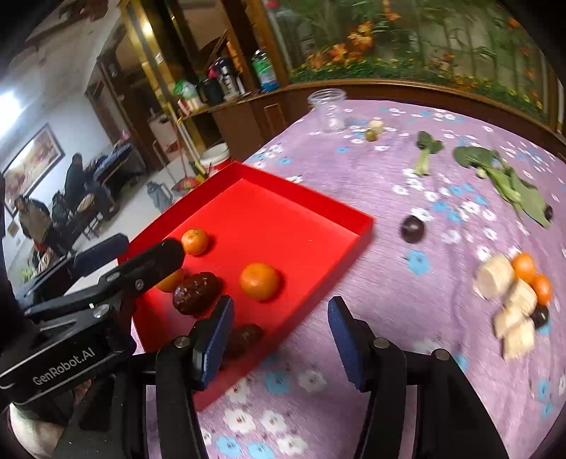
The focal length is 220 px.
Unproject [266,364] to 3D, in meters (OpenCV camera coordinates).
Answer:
(-0.011, 0.099, 0.158)

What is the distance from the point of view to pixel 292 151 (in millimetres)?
389

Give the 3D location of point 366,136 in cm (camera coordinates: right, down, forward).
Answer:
(16.0, -19.7, 34.4)

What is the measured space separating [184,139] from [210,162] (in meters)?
0.46

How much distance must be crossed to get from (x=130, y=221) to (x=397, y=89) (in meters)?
2.89

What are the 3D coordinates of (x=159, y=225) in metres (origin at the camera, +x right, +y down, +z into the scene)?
(-0.174, -0.026, 0.279)

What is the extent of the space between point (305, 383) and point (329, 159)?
31.9 centimetres

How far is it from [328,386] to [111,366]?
0.14 meters

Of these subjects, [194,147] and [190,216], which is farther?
[194,147]

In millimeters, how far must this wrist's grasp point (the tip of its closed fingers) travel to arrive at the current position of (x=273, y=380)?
74

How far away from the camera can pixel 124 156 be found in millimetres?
2653

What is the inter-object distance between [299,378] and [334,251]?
12.3cm

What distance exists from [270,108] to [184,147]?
3.667 feet

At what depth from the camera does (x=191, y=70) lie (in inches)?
57.00

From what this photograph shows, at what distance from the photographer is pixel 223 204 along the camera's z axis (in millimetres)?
308

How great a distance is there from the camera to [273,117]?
131.5 cm

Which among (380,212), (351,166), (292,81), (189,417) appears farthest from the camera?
(292,81)

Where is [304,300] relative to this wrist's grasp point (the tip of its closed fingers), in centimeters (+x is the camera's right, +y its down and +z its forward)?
(1.7, 0.5, 2.5)

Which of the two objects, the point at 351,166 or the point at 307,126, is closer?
the point at 351,166

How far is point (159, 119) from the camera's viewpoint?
355.4 centimetres

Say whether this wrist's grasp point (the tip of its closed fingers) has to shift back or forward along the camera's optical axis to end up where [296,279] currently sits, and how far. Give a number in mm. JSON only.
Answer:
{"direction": "forward", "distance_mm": 73}

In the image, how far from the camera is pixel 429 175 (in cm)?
24.6

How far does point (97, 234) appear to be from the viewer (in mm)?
2399

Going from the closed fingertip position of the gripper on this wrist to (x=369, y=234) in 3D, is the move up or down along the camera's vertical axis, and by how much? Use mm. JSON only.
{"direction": "up", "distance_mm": 45}

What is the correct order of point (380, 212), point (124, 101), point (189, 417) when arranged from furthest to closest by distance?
point (124, 101) → point (380, 212) → point (189, 417)

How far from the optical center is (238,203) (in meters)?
0.30

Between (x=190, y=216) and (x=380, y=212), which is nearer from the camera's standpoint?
(x=380, y=212)
